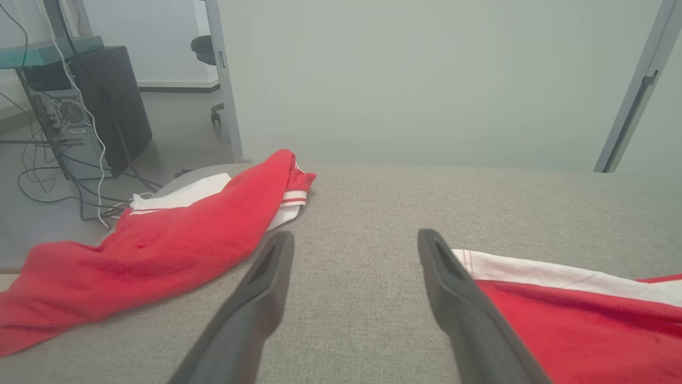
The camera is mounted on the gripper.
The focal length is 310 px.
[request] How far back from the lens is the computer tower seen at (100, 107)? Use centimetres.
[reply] ~130.6 centimetres
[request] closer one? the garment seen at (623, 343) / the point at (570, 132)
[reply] the garment seen at (623, 343)
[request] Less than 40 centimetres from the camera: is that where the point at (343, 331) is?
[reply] yes
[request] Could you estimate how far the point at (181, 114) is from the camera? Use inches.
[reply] ~89.8 inches
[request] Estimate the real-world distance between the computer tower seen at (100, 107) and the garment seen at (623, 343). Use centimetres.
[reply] ~166.3 centimetres
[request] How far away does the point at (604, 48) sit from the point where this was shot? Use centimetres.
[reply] ~68.1 centimetres
